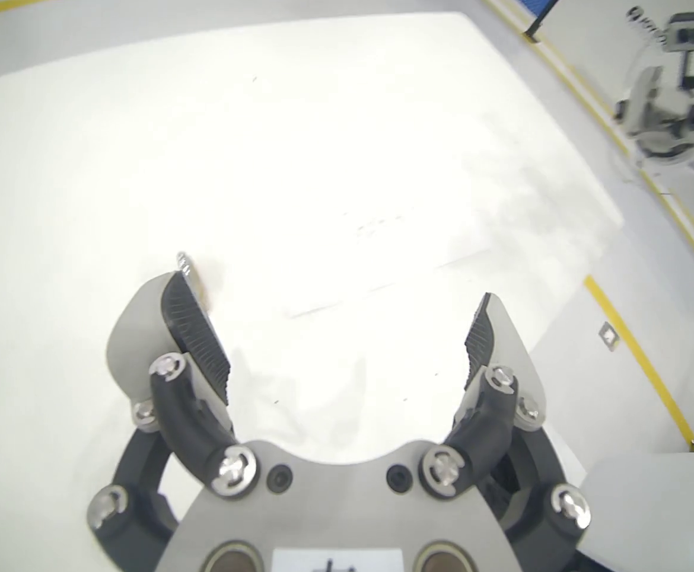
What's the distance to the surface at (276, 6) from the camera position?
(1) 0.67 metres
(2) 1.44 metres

(2) 1.44 metres

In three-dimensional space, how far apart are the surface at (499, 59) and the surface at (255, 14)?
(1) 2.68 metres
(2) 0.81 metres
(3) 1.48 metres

(3) 1.48 metres

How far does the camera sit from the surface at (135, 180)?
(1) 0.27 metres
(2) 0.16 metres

(1) 0.27 metres

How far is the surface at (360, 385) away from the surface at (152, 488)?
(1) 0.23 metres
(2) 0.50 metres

(1) 0.23 metres

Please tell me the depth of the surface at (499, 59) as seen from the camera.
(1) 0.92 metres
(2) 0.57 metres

(2) 0.57 metres

